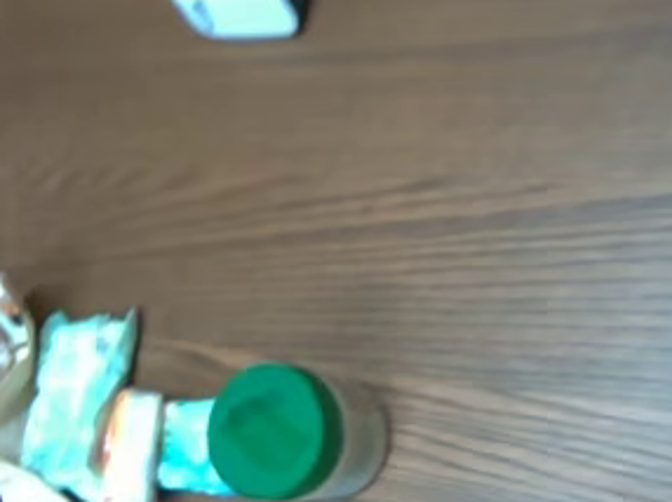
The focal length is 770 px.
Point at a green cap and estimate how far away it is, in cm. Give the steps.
Pixel: (273, 416)
Edges: (274, 364), (274, 498)
Apparent size = 498 - 364 = 134 px
Physical size ≈ 6.3 cm
Depth = focal length * physical size / apparent size = 770 * 6.3 / 134 = 36.2 cm
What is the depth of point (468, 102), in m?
0.478
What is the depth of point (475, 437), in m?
0.416
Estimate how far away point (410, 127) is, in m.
0.488
